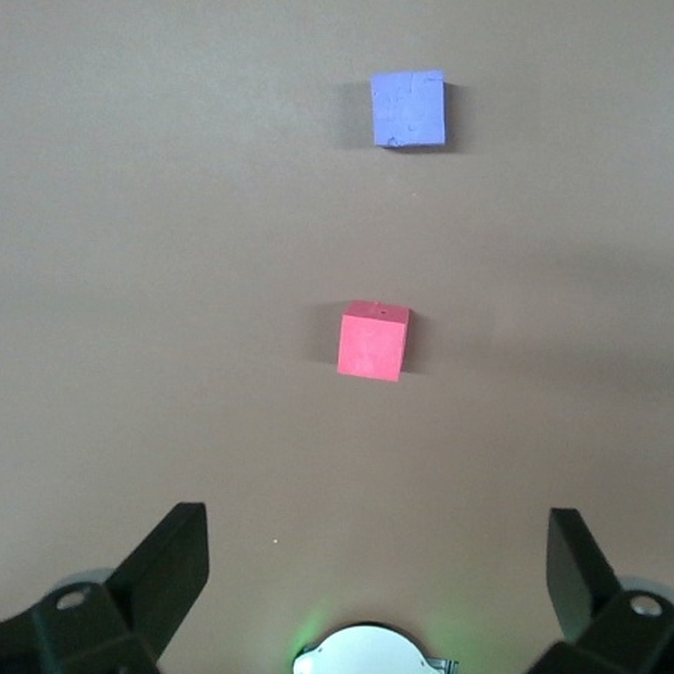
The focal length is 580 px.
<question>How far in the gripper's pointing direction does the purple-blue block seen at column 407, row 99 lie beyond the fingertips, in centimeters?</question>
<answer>35 centimeters</answer>
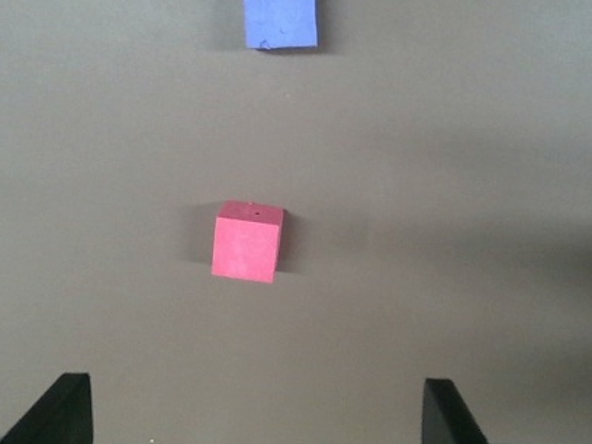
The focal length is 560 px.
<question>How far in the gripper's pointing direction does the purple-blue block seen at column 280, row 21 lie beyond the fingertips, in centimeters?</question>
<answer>33 centimeters</answer>
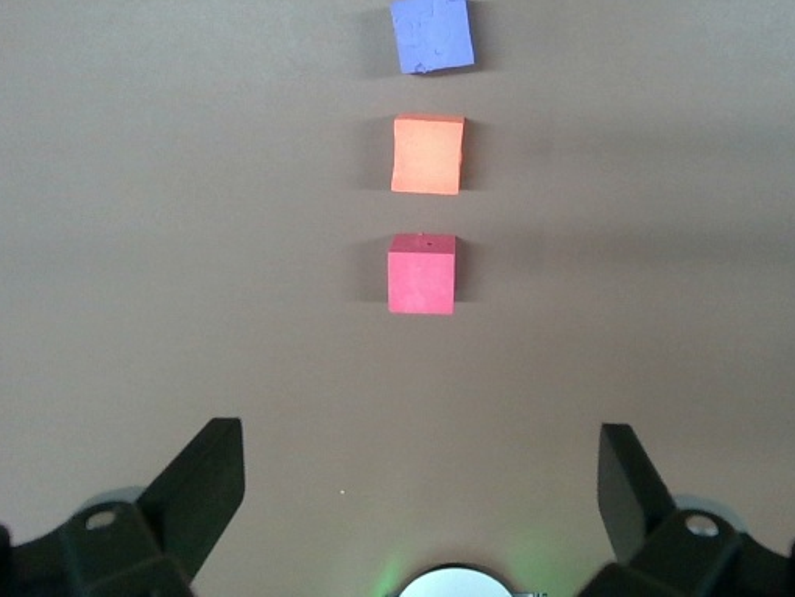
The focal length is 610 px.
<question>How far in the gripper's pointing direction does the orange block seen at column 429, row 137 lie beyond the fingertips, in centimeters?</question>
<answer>37 centimeters</answer>
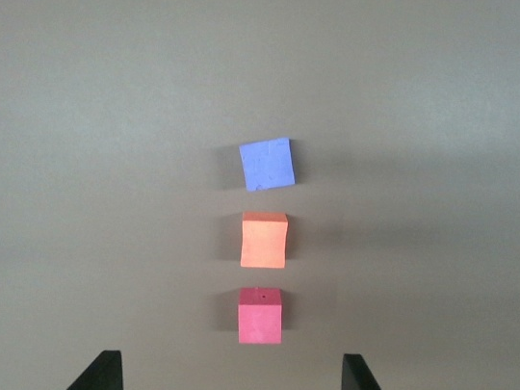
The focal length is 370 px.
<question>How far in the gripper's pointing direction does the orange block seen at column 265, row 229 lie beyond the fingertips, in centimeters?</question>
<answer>33 centimeters</answer>
